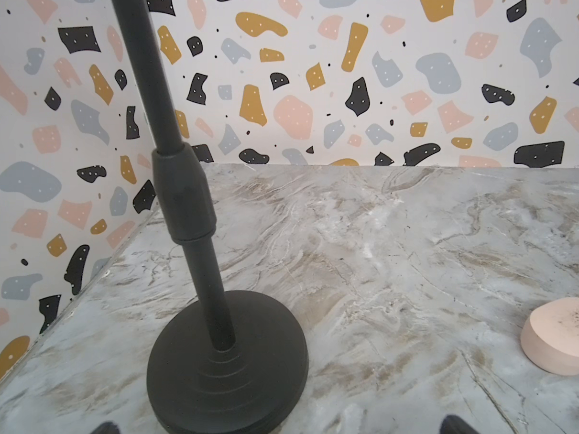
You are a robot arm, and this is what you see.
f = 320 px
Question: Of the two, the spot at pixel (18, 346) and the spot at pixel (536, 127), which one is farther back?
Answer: spot at pixel (536, 127)

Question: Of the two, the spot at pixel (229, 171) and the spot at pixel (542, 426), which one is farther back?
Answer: spot at pixel (229, 171)

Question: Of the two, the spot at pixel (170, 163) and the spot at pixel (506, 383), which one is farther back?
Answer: spot at pixel (506, 383)

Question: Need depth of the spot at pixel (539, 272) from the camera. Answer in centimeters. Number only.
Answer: 28

